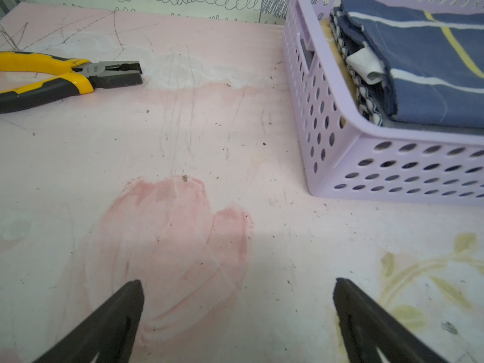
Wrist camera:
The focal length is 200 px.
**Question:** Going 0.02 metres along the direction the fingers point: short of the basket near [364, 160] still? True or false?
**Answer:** True.

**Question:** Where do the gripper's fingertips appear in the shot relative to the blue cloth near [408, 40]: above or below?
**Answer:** Below.

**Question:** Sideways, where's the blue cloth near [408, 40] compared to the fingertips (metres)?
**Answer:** 0.164 to the right

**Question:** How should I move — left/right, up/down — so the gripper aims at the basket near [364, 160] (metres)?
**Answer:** 0.079 to the right; 0.038 up

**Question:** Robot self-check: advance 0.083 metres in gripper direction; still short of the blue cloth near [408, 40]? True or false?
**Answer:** True.

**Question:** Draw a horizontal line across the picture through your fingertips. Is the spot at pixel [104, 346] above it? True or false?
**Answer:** False.

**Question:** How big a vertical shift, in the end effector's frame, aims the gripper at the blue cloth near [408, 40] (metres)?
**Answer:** 0.109 up

